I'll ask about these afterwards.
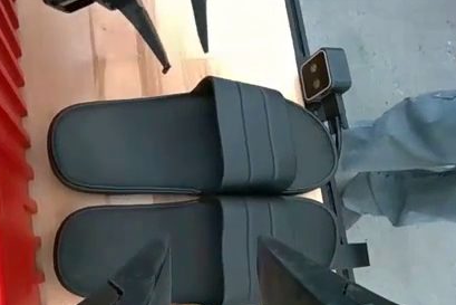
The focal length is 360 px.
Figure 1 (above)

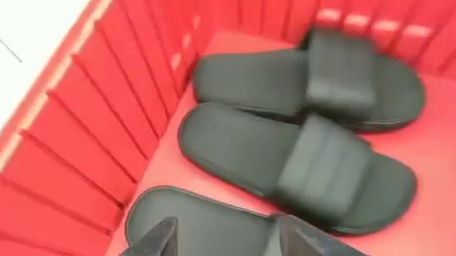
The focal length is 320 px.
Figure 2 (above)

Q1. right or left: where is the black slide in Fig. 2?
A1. right

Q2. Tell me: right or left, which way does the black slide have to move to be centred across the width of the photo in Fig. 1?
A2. right

